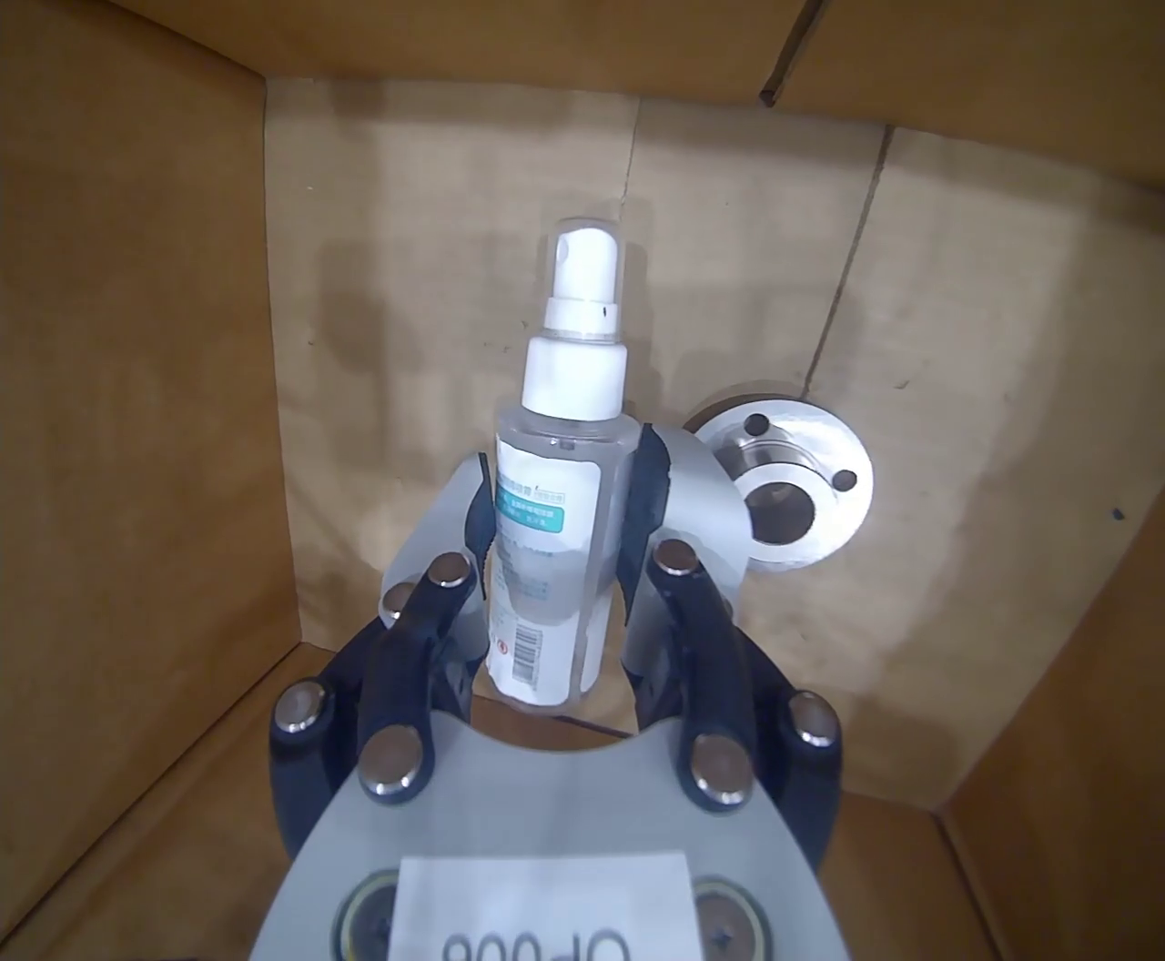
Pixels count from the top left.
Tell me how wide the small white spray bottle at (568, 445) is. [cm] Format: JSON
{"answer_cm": 3.2}
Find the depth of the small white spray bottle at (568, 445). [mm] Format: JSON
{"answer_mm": 99}
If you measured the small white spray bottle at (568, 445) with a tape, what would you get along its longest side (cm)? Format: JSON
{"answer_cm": 12.8}
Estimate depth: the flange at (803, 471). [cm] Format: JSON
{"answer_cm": 11.6}
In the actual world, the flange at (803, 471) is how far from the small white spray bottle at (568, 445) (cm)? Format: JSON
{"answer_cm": 6.6}
